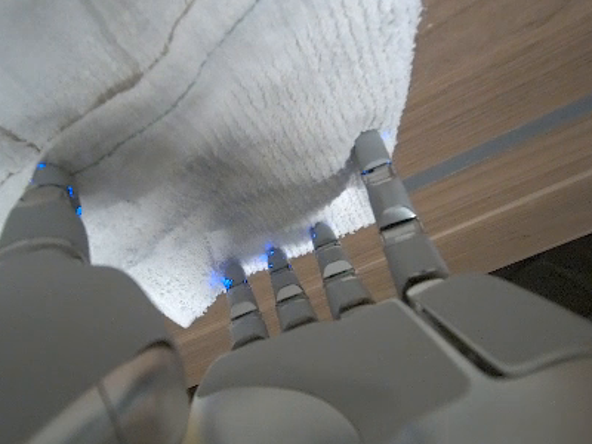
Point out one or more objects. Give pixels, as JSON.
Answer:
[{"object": "fabric", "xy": [228, 126]}]

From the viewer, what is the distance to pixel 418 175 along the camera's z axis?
9.28 inches

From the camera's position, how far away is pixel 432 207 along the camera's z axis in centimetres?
27.8

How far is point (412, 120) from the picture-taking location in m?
0.194

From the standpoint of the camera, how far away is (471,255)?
385 millimetres
